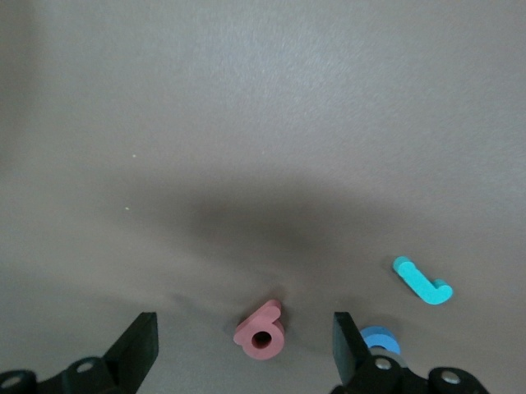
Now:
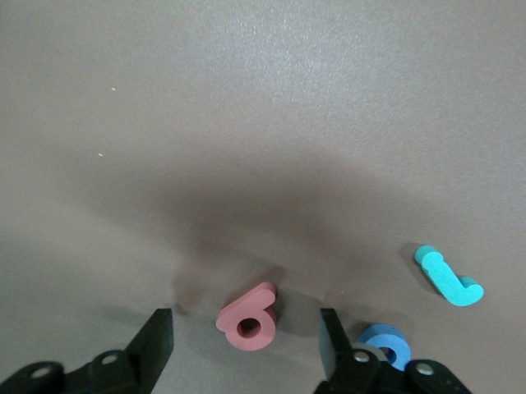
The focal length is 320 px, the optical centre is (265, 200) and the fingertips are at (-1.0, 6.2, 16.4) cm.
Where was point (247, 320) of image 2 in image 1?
[259, 333]
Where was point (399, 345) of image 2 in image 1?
[389, 343]
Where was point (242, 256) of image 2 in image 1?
[251, 279]
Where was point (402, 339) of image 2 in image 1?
[391, 337]
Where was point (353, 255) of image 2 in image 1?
[343, 269]
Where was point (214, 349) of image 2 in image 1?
[233, 361]
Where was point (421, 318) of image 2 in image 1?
[404, 317]
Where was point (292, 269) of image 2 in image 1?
[293, 286]
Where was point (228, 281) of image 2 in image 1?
[241, 301]
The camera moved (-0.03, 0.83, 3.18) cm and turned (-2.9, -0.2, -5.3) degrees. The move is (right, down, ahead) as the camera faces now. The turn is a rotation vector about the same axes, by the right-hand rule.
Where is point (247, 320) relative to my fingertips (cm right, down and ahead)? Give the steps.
Match in image 1: (259, 333)
Lens distortion: small
Without the rotation = (259, 333) rotated by (2.9, 0.2, 5.3) degrees = (249, 313)
Shift in y = 313 − 320 = -7 px, too small to triangulate
Depth ≈ 15.5 cm
Right of the camera = (x − centre x) × depth / focal length = (247 − 265) × 15.5 / 320 = -0.9 cm
Down from the camera = (y − centre y) × depth / focal length = (320 − 200) × 15.5 / 320 = 5.8 cm
From the fingertips = (right, down, depth) − fingertips = (-0.9, 5.8, 15.5) − (-1.0, 6.2, 16.4) = (0.1, -0.4, -0.9) cm
Is that point where the fingertips would close? yes
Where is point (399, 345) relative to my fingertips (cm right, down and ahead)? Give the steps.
Match in image 1: (389, 343)
Lens distortion: small
Without the rotation = (389, 343) rotated by (2.9, 0.2, 5.3) degrees = (375, 335)
Shift in x = 375 − 399 = -24 px
Pixels from centre = 375 − 265 = 110 px
Depth = (focal length × move right − pixels from centre × move ahead) / shift = (320 × (-0.03) − 110 × 3.18) / (-24) = (-9.6 − 349.8) / (-24) = -359.4 / (-24) = 15.0 cm
Right of the camera = (x − centre x) × depth / focal length = (399 − 265) × 15.0 / 320 = 6.3 cm
Down from the camera = (y − centre y) × depth / focal length = (345 − 200) × 15.0 / 320 = 6.8 cm
From the fingertips = (right, down, depth) − fingertips = (6.3, 6.8, 15.0) − (-1.0, 6.2, 16.4) = (7.3, 0.6, -1.4) cm
Is that point where the fingertips would close? no
